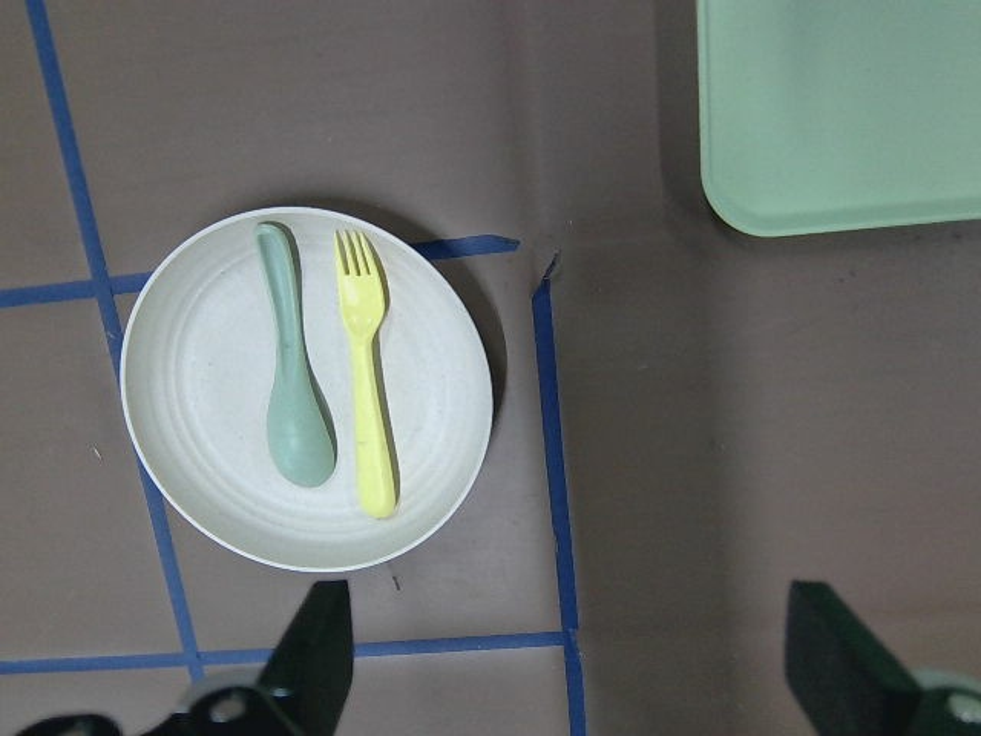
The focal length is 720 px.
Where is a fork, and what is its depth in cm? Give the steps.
Position in the image: (359, 275)
Endpoints: (355, 231), (383, 517)
Apparent size = √((383 − 355)² + (517 − 231)²) = 287 px
Physical size ≈ 16.0 cm
Depth = focal length × physical size ÷ apparent size = 720 × 16.0 ÷ 287 = 40.1 cm
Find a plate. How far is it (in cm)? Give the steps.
Position in the image: (200, 345)
Endpoints: (121, 389), (489, 389)
Apparent size = 489 − 121 = 368 px
Physical size ≈ 19.7 cm
Depth = focal length × physical size ÷ apparent size = 720 × 19.7 ÷ 368 = 38.5 cm
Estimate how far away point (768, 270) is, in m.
0.372
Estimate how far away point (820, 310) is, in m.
0.375
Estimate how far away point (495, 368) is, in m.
0.396
